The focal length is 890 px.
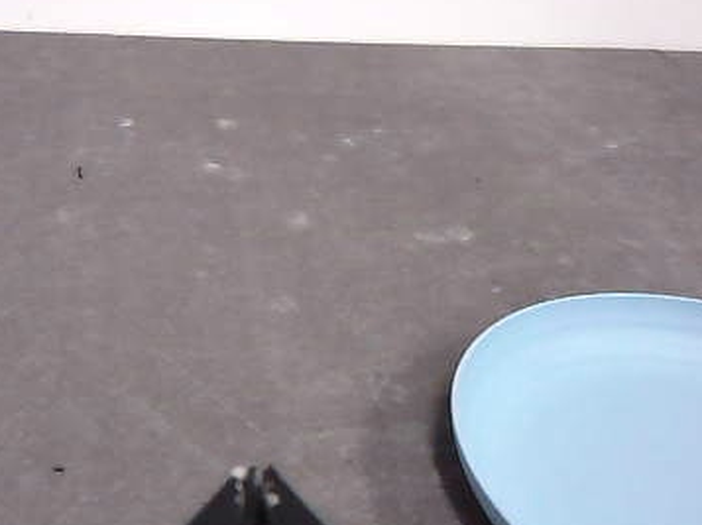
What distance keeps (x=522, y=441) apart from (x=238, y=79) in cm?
41.9

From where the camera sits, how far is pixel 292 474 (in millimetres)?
302

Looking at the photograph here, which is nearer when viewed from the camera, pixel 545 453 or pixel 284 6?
pixel 545 453

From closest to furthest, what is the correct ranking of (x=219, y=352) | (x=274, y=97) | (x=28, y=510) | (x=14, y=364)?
(x=28, y=510), (x=14, y=364), (x=219, y=352), (x=274, y=97)

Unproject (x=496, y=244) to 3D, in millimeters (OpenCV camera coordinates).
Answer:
(75, -9, 478)

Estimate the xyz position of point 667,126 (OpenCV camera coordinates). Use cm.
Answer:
(22.4, -9.6, 67.7)

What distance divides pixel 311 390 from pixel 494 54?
0.522 m

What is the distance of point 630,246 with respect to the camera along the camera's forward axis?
496 millimetres

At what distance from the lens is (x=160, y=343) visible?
35.8cm

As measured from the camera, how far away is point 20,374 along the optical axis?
1.074ft

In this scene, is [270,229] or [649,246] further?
[649,246]

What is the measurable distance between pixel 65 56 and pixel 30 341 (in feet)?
1.253

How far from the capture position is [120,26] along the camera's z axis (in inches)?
28.62

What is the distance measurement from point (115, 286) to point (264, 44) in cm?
40.6

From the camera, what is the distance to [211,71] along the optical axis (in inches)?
26.50

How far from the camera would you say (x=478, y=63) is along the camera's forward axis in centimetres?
76.2

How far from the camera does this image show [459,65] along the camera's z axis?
0.751 metres

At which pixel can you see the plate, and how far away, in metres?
(683, 476), 0.324 metres
